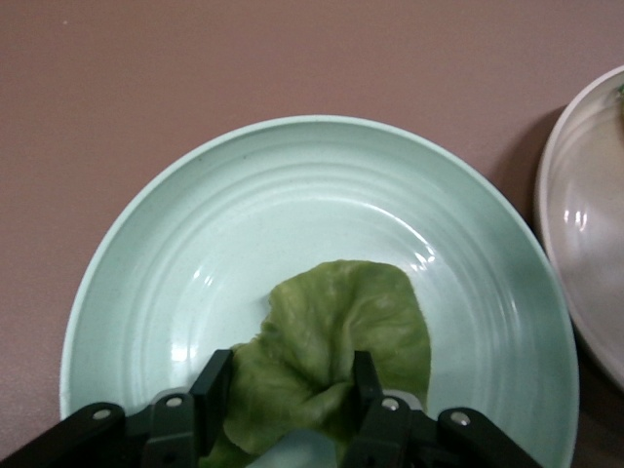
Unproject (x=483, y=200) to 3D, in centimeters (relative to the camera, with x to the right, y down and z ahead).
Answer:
(7.5, -1.7, 16.8)

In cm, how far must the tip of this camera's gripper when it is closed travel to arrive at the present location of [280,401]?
2.5

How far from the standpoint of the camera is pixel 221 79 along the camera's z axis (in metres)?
0.197

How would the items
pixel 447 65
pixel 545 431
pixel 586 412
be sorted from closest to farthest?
pixel 545 431, pixel 586 412, pixel 447 65

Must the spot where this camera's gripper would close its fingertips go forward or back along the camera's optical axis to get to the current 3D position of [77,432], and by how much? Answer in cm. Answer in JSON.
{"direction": "back", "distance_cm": 6.5}

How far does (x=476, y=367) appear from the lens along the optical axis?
165 millimetres

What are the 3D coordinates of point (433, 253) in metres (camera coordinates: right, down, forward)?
(0.055, 0.007, 0.176)

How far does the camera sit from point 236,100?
0.638ft

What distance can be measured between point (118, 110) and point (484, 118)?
7.57 inches

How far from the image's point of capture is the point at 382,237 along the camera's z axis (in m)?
0.178

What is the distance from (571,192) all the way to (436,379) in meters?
0.120

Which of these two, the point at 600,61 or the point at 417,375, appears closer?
the point at 417,375

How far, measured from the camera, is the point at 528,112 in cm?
21.1

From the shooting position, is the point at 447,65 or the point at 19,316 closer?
the point at 19,316

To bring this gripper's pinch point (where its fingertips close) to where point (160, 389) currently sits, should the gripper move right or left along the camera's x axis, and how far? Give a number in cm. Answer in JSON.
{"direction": "left", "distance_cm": 5.2}

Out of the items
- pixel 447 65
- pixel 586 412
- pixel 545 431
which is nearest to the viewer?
pixel 545 431

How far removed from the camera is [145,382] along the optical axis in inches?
5.90

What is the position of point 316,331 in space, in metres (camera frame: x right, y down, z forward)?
(0.001, 0.037, 0.150)

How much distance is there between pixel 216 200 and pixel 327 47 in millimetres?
110

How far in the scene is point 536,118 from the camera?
0.211m

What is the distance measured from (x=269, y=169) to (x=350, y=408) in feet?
0.343

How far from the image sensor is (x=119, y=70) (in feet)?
0.631

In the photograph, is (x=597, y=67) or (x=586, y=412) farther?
(x=597, y=67)

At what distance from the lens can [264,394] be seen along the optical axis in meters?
0.140

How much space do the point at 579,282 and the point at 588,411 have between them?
60mm

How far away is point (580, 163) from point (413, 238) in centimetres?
10.3

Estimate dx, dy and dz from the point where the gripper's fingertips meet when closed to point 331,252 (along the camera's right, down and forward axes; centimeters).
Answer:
(1.8, -5.6, 0.9)
